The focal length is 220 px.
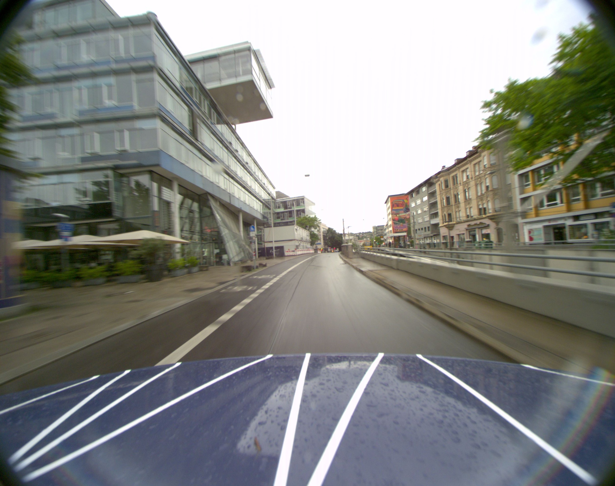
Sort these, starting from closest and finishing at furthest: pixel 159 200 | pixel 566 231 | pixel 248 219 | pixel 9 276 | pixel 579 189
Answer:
pixel 9 276, pixel 159 200, pixel 579 189, pixel 566 231, pixel 248 219

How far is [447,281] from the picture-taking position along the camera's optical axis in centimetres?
609

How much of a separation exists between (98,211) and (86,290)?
26.7 ft

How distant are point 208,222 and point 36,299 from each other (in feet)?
49.9

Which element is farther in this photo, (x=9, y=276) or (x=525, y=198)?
(x=525, y=198)

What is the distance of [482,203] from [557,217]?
13.3 meters

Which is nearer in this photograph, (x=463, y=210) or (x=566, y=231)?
(x=566, y=231)

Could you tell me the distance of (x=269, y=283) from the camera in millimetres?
9896

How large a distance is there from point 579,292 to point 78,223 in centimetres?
3107

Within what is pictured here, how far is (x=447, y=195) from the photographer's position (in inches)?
1824

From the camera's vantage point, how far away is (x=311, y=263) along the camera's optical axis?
19.4 m

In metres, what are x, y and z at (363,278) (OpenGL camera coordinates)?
(2.57, -1.57, -10.18)

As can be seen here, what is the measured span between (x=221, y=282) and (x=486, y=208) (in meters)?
47.4

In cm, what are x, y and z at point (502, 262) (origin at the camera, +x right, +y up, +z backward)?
(375, -33, -417)

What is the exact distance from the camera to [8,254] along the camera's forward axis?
5577 millimetres

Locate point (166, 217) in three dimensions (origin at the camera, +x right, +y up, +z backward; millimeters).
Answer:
(-13721, 2748, -20895)

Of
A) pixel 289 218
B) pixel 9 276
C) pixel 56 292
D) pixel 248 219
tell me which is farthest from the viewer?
pixel 289 218

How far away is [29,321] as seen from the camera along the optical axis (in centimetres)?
573

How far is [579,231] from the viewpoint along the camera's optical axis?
24.3 metres

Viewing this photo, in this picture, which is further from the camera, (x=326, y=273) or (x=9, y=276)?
(x=326, y=273)

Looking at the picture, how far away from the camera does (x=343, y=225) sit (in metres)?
35.1

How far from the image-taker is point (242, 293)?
7.92 m

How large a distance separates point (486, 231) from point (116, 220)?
50197mm
